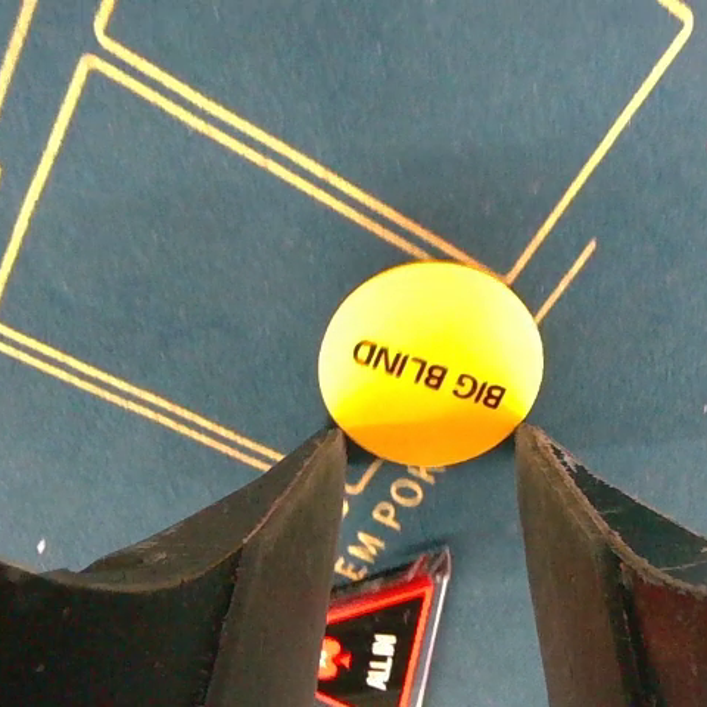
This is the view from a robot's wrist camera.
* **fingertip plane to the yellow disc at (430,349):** 1 centimeter
